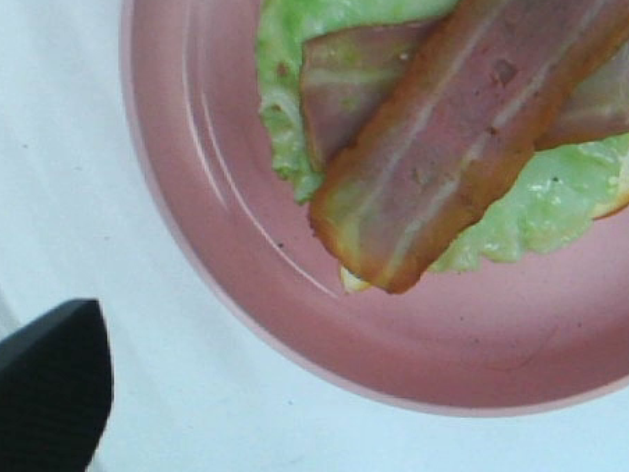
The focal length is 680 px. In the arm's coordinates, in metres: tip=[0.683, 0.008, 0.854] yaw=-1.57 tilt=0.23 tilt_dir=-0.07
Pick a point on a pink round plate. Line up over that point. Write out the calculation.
Pink round plate: pixel (544, 332)
Going straight down, the gripper lands at: (369, 232)
Error right in the image ≈ 0.060 m
Error up in the image ≈ -0.039 m
Image right, in the arm's axes = (cos(yaw), sin(yaw)) = (cos(-1.57), sin(-1.57)) = (0.001, -1.000)
Image up, in the arm's axes = (-sin(yaw), cos(yaw)) = (1.000, 0.001)
Move = error right × image right + error up × image up = 0.060 × (0.001, -1.000) + (-0.039) × (1.000, 0.001) = (-0.039, -0.060) m
New position = tip + move = (0.683, 0.008) + (-0.039, -0.060) = (0.644, -0.052) m
Distance to move = √((-0.039)² + (-0.060)²) = 0.072 m
Already lined up (within 0.02 m)? 0.072 ≥ 0.02, so no
